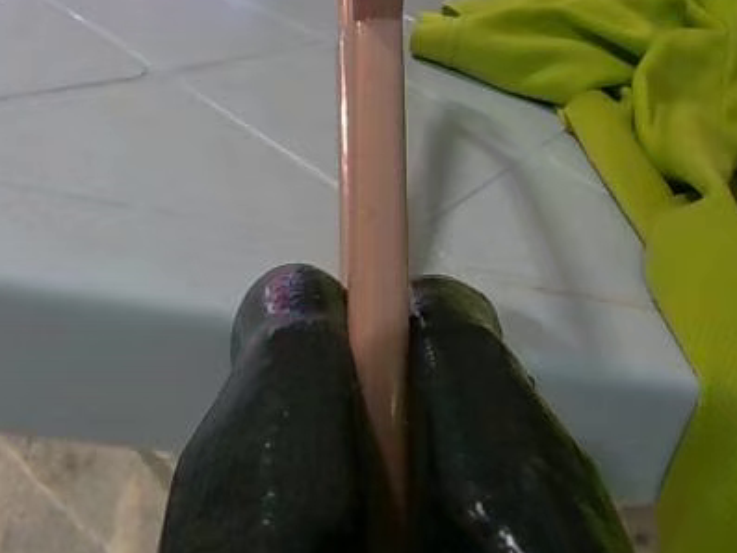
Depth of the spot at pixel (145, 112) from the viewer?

around 20.4 cm

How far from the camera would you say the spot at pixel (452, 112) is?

around 30.3 cm

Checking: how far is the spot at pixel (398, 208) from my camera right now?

around 8.8 cm

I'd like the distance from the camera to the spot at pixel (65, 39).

around 23.7 cm

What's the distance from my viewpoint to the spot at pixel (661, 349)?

around 18.4 cm

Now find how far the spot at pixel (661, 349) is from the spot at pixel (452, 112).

around 15.0 cm

